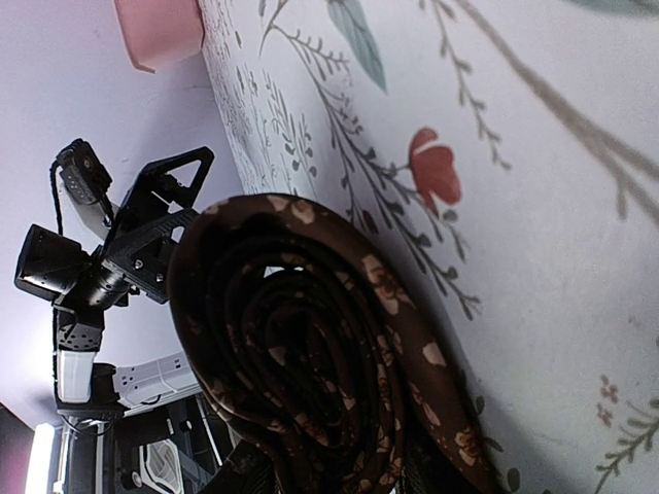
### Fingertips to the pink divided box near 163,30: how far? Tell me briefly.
Straight-line range from the fingertips to the pink divided box near 163,30: 37.8cm.

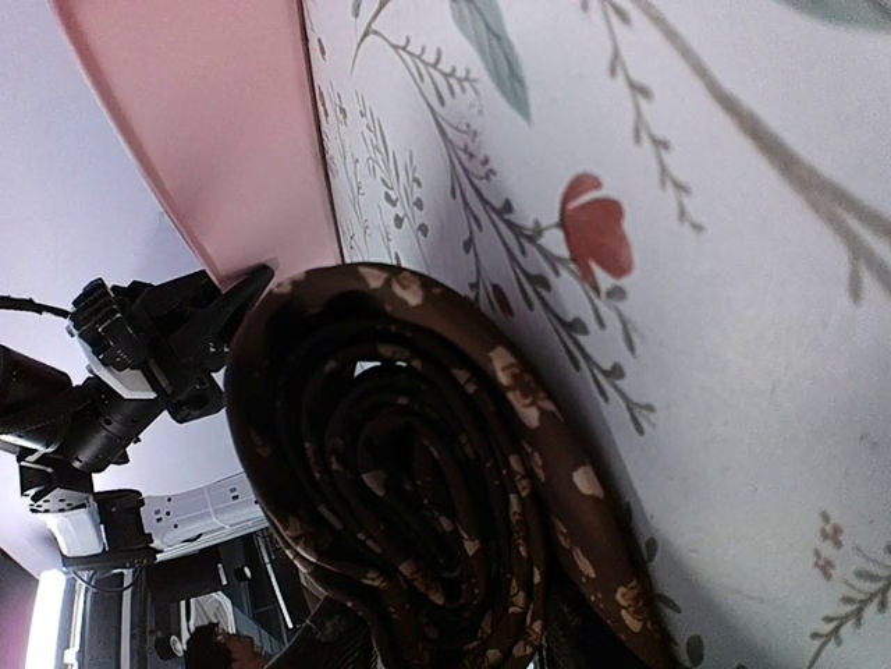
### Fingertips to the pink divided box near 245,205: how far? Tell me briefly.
Straight-line range from the fingertips to the pink divided box near 245,205: 21.3cm.

